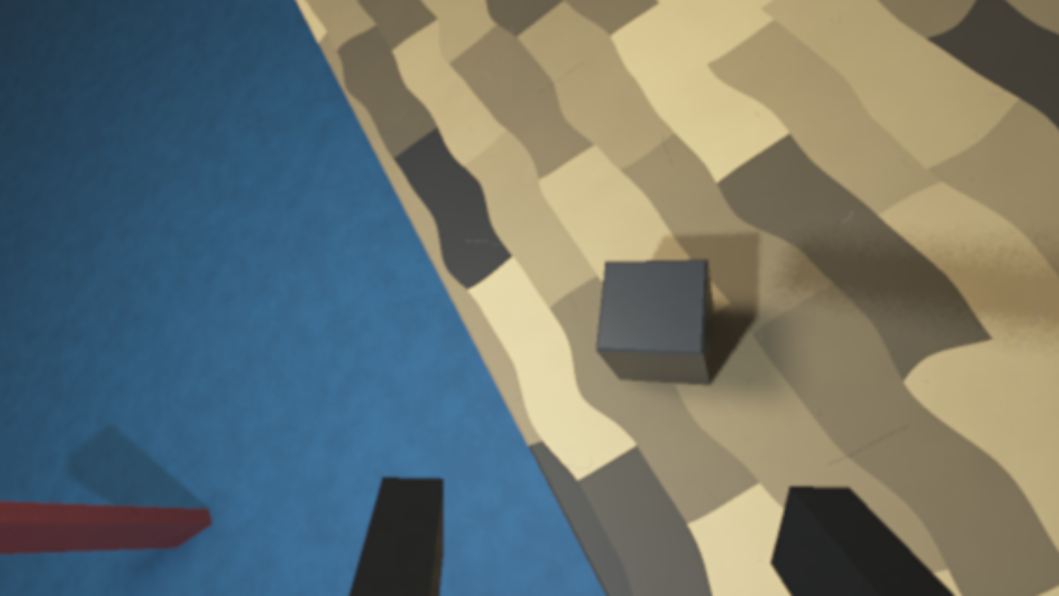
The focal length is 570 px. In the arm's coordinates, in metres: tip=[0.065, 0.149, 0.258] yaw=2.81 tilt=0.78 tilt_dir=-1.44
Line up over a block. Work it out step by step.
Block: pixel (657, 320)
Going straight down, the gripper lands at: (689, 525)
Error right in the picture ≈ -0.002 m
Error up in the picture ≈ 0.095 m
Picture right, in the arm's axes = (cos(yaw), sin(yaw)) = (cos(2.81), sin(2.81)) = (-0.946, 0.326)
Picture up, in the arm's axes = (-sin(yaw), cos(yaw)) = (-0.326, -0.946)
Move = error right × picture right + error up × picture up = -0.002 × (-0.946, 0.326) + 0.095 × (-0.326, -0.946) = (-0.029, -0.091) m
Goal = tip + move = (0.065, 0.149) + (-0.029, -0.091) = (0.036, 0.058) m
Distance to move = √((-0.029)² + (-0.091)²) = 0.096 m
Lined up to begin with (within 0.02 m)? 0.096 ≥ 0.02, so no
